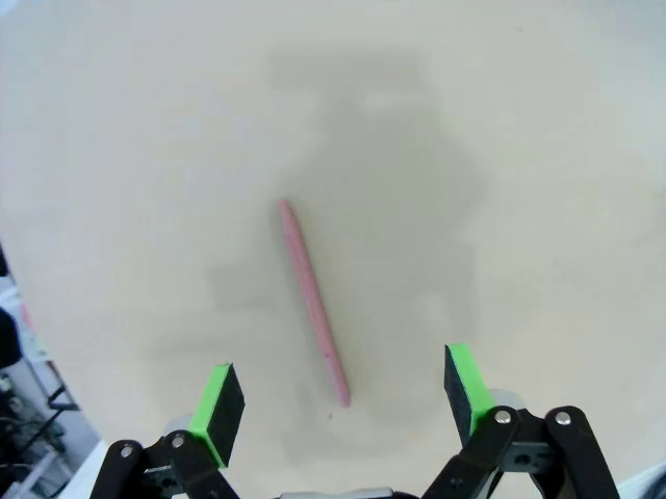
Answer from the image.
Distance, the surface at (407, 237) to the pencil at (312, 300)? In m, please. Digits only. 0.066
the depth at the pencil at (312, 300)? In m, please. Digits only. 0.222
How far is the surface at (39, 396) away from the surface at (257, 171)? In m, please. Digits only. 2.367
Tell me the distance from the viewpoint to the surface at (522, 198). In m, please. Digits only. 0.197
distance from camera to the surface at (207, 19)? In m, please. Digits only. 0.177
